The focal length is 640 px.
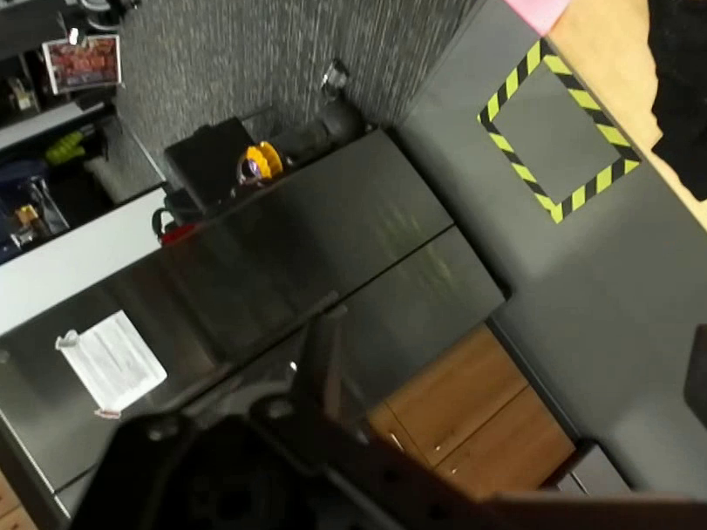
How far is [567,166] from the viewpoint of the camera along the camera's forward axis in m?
2.222

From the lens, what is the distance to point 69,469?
2.434m

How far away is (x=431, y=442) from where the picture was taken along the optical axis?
2762mm

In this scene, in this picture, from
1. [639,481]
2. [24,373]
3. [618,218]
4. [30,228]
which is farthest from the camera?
[30,228]

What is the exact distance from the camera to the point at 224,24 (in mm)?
3618

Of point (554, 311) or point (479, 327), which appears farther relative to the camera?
point (479, 327)

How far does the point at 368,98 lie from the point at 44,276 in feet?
10.579

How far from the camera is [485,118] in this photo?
7.974ft

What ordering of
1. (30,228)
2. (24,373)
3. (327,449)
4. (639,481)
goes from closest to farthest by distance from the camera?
(327,449), (24,373), (639,481), (30,228)

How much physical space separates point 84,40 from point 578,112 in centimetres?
424.2

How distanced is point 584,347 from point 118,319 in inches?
74.76

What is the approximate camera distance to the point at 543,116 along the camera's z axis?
2.199 m

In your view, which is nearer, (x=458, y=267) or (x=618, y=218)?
(x=618, y=218)

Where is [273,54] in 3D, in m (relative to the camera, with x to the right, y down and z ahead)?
(-0.415, -1.104, 3.405)

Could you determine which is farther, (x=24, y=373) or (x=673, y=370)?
(x=24, y=373)

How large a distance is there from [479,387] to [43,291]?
3560 millimetres

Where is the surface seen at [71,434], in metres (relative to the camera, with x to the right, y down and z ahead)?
(-1.052, 0.636, 2.465)

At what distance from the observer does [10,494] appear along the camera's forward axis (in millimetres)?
2493

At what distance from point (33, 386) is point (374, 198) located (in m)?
1.568

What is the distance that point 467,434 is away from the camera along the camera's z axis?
281.1cm

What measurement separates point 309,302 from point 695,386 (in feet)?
8.574

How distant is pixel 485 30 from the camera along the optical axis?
2192 millimetres

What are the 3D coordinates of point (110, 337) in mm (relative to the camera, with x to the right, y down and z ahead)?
(-957, 289, 2601)
